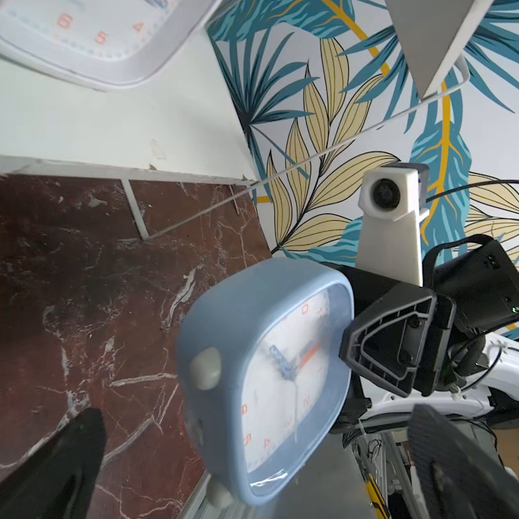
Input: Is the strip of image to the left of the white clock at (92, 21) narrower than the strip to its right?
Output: yes
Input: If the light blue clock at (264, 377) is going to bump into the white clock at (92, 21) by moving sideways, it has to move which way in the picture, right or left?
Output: left
